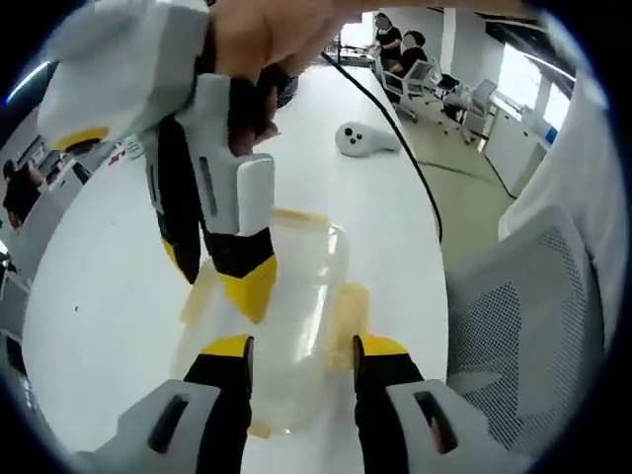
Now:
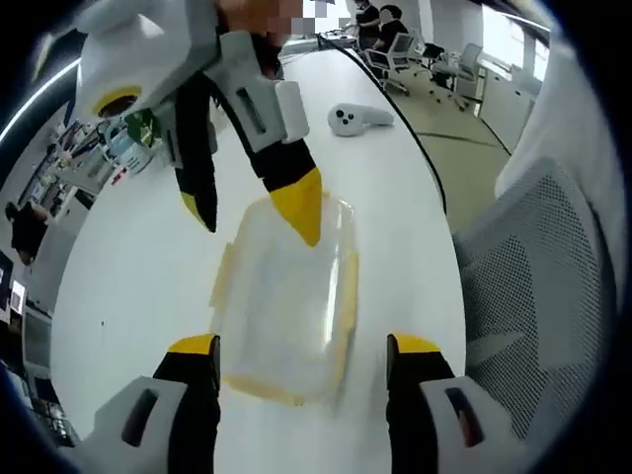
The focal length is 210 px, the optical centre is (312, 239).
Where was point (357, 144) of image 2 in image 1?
[362, 166]
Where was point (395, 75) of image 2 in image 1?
[407, 101]
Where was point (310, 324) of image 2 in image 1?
[288, 348]
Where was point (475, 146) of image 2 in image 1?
[475, 181]
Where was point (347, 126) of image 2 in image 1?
[354, 146]
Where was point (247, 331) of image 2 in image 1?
hidden
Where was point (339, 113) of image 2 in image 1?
[348, 131]
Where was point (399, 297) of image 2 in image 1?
[384, 332]
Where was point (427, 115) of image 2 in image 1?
[432, 144]
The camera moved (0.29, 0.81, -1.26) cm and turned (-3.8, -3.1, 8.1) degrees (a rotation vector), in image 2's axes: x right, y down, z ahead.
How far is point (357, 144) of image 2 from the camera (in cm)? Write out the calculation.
Same point in image 1: (362, 166)
Lens distortion: too large to triangulate
Depth by eye ≈ 34.9 cm
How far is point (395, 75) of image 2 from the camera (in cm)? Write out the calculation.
Same point in image 1: (407, 101)
Lens distortion: too large to triangulate
Depth by eye ≈ 241.8 cm
